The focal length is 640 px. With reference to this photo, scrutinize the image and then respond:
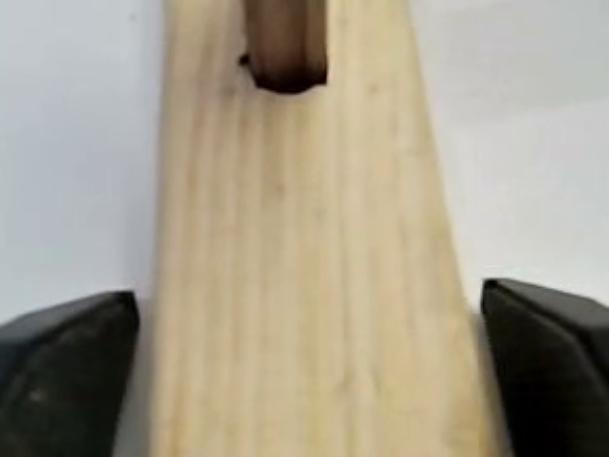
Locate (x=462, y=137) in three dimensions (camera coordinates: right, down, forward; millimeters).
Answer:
(29, -16, 120)

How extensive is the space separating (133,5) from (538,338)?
0.101 metres

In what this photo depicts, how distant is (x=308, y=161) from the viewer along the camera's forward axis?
92 millimetres

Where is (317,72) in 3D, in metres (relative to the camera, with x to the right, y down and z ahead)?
(0.002, -0.023, 0.096)

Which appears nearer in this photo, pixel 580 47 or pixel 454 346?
pixel 454 346

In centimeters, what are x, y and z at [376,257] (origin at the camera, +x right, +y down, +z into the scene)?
(1.0, 0.4, 8.6)

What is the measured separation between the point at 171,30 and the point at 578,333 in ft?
0.250

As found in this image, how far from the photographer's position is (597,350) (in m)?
0.072

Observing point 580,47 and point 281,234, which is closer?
point 281,234

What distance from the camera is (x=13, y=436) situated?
2.36 inches

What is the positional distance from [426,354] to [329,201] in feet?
0.082

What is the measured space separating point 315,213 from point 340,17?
33 millimetres

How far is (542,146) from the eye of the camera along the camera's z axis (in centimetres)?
12.1

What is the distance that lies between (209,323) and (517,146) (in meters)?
0.070

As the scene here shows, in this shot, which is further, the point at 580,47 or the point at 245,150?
the point at 580,47

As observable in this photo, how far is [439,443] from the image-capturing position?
0.238 feet

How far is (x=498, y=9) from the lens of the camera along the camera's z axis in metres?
0.134

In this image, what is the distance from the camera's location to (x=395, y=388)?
77 millimetres

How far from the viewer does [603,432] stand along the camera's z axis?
0.215 feet

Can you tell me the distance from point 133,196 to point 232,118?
2.8cm

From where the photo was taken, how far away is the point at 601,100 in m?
0.125
